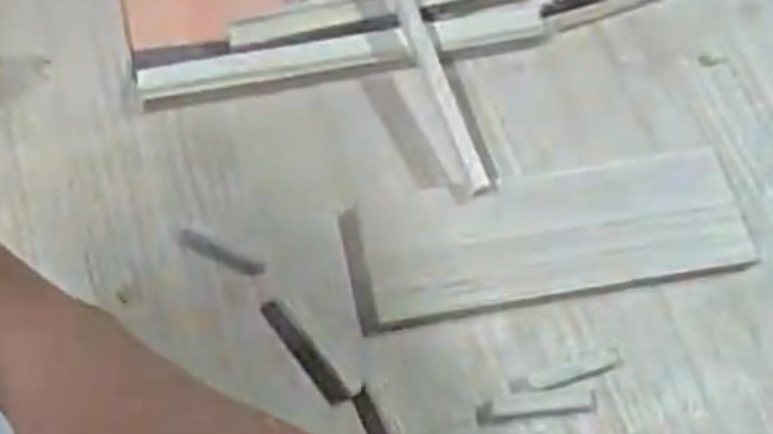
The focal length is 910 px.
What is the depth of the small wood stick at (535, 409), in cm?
64.5
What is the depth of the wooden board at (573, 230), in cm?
69.3
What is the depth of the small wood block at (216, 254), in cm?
69.8
